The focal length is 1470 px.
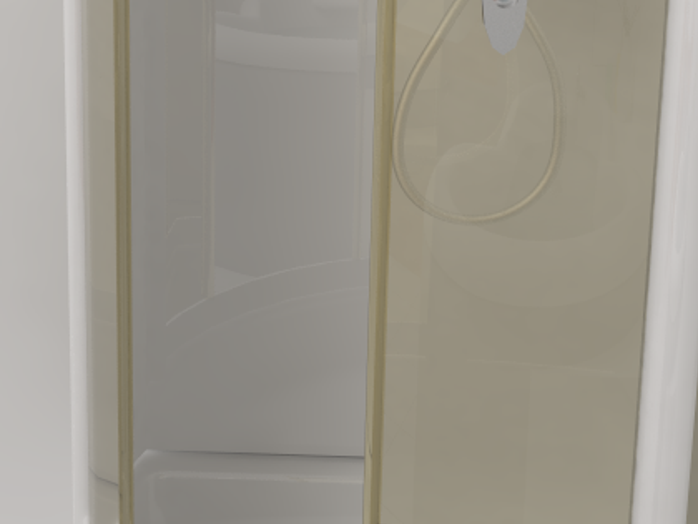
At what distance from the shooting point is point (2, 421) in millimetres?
2443

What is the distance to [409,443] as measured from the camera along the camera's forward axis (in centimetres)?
150

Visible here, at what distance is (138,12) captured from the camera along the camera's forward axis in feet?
7.18

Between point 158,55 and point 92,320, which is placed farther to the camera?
point 158,55

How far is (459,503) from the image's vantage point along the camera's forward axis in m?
1.50

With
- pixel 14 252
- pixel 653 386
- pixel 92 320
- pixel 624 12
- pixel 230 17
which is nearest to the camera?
pixel 624 12

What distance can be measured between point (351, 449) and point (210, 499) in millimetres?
241

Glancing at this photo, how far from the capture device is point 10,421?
2444 mm

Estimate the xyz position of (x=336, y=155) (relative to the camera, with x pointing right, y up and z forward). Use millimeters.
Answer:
(-19, 165, 2277)

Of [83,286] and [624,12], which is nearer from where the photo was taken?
[624,12]

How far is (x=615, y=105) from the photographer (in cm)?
136

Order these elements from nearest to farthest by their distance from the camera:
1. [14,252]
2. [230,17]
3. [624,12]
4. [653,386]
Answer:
[624,12] → [653,386] → [230,17] → [14,252]

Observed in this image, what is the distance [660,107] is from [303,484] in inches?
46.9

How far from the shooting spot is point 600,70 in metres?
1.35

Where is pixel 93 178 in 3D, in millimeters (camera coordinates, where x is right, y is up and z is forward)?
(-316, 102, 1811)

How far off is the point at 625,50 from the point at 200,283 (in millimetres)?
1135

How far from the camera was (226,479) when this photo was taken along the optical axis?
2.38 metres

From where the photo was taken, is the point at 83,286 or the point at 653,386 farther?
the point at 83,286

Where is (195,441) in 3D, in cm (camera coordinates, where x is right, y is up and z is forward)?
(-25, -29, 243)

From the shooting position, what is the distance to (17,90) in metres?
2.27

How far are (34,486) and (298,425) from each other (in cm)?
46

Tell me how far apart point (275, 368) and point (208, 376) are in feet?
0.36

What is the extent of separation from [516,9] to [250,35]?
0.95 meters
